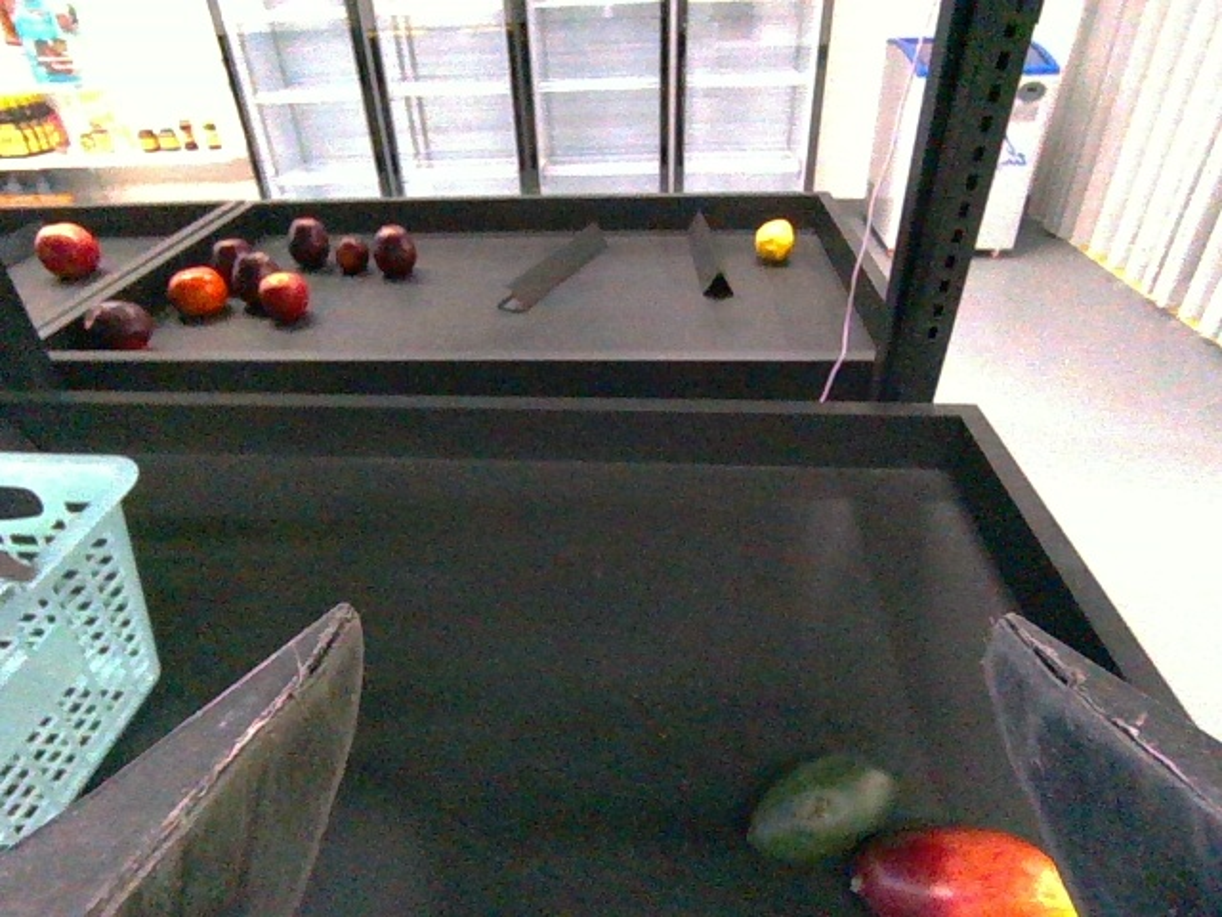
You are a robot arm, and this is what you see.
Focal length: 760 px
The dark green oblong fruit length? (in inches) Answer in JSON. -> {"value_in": 3.6}
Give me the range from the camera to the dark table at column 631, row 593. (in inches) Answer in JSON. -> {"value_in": 26.8}
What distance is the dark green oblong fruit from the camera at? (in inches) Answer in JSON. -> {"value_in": 18.1}
